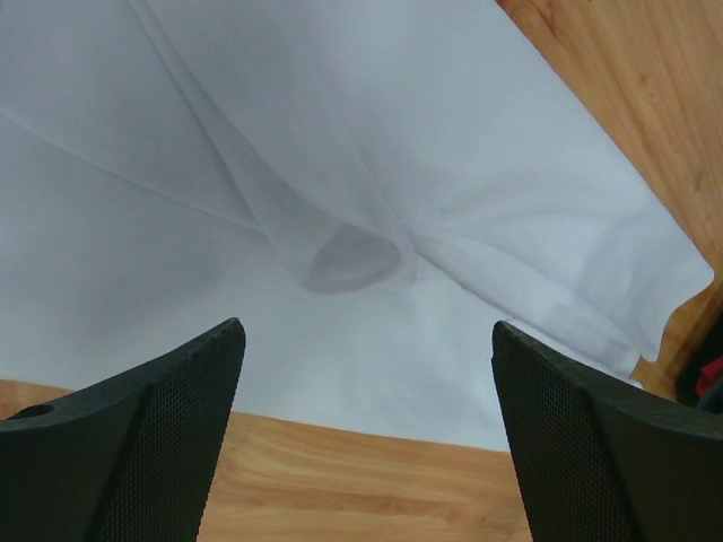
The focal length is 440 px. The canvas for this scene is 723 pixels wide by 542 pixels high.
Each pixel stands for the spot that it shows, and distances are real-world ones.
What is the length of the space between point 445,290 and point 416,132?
0.09 metres

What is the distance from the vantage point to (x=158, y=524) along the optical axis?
0.298 feet

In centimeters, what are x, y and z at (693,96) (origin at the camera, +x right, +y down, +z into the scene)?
(24.8, -13.6, 33.4)

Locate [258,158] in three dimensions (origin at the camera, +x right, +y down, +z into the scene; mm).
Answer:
(-45, -47, 178)

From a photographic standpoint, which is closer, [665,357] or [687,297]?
[687,297]

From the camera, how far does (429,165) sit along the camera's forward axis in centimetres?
22.1

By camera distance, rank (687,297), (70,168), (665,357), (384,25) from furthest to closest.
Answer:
(665,357) → (687,297) → (384,25) → (70,168)

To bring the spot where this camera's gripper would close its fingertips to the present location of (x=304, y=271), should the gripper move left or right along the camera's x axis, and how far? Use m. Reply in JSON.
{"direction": "left", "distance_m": 0.029}

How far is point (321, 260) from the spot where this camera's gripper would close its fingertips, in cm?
6.9

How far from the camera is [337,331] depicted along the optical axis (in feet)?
0.75

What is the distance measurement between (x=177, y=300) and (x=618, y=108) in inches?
11.63

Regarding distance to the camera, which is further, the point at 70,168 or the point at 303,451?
the point at 303,451

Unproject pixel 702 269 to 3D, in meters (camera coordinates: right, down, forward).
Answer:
(0.345, -0.005, 0.452)

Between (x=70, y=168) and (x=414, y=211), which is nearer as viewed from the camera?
(x=70, y=168)

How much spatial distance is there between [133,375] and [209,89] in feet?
0.36

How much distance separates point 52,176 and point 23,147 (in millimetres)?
11

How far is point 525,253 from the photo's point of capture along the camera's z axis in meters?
0.29

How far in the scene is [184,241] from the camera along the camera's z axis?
173mm

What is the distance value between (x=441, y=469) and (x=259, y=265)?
22.1 cm

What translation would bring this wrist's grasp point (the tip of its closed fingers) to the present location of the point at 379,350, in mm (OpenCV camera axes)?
(7, 22, 97)

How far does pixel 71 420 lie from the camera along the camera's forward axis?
2.68 inches

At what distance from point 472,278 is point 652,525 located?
0.20 meters

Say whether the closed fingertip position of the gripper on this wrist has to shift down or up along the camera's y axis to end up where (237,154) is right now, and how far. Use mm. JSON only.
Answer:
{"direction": "up", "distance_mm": 68}

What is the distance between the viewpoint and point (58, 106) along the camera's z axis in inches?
5.46

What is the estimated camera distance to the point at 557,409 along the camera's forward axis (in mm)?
97

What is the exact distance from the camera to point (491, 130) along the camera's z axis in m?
0.24

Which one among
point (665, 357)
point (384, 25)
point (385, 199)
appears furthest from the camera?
point (665, 357)
